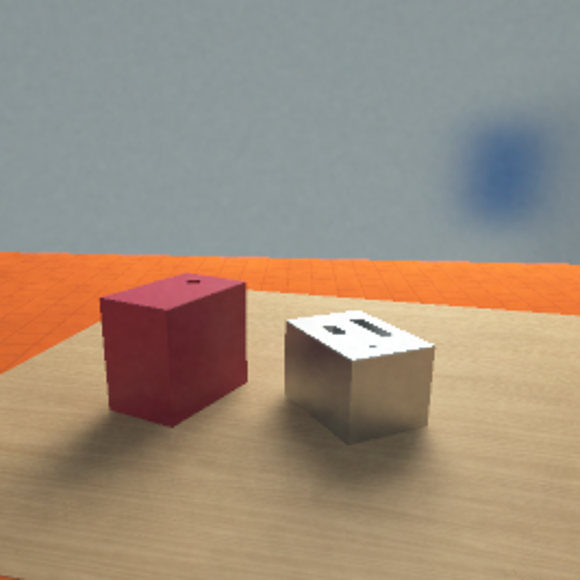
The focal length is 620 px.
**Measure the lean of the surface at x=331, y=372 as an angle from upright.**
0 deg

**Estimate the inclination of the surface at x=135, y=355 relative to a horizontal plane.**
90 deg

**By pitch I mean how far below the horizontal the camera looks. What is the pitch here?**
14 deg

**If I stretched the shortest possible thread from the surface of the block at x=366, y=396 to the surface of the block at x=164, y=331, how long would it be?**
3.0 cm

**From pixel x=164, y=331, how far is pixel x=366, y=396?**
10.9 cm

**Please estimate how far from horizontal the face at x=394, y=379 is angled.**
90 deg

